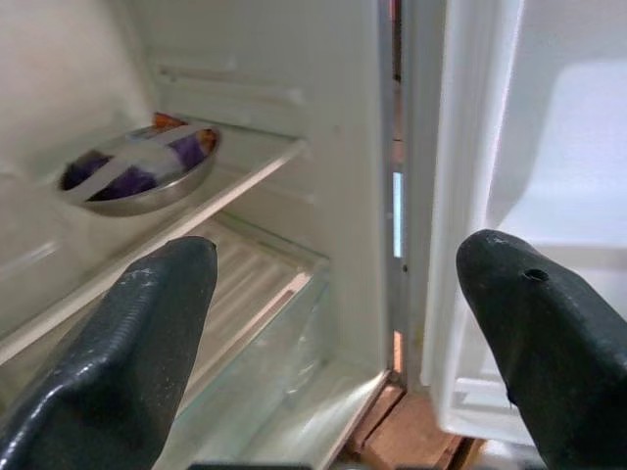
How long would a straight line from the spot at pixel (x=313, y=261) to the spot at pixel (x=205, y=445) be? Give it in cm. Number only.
25.0
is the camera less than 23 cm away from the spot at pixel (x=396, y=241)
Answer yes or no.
no
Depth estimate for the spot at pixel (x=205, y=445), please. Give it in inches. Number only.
17.8
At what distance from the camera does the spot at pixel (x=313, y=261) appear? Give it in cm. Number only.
53.4
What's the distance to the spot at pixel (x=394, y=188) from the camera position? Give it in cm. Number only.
44.8
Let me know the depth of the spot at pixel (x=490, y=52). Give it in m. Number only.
0.294
